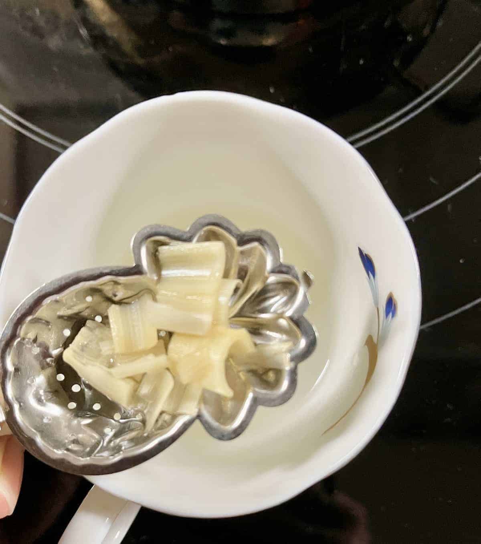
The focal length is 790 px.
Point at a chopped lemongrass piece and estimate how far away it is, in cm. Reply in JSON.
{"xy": [103, 380], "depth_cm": 15.6}
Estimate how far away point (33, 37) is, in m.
0.171
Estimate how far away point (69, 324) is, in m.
0.161
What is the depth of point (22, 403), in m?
0.148
